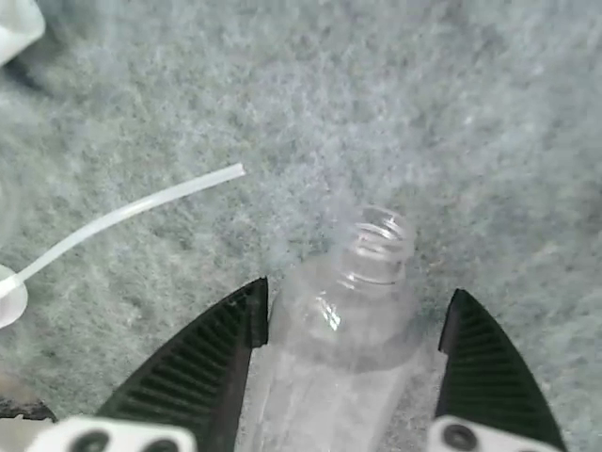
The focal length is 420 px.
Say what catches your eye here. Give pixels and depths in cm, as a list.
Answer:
- spray tube (133, 212): 13.2 cm
- uncapped bottle (353, 325): 13.1 cm

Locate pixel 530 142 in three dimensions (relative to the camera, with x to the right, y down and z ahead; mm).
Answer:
(59, -23, 114)

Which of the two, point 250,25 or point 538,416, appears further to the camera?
point 250,25

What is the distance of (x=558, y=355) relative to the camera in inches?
5.61

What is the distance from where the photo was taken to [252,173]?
0.124 meters

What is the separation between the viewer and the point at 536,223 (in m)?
0.124

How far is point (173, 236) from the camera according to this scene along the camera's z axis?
13.5 centimetres

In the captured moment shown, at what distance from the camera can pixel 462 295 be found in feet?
0.426

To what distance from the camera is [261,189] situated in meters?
0.126

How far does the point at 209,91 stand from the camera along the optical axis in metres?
0.115

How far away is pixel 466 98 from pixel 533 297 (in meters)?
0.067

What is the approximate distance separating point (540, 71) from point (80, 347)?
0.572 feet

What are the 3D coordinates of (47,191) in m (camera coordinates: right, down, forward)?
(-0.081, -0.011, 0.132)

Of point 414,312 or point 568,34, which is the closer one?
point 568,34

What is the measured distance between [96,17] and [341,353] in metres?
0.116

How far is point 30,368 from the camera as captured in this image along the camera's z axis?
0.166 metres

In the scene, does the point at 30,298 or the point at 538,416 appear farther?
the point at 30,298

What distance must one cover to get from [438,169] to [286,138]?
0.044m
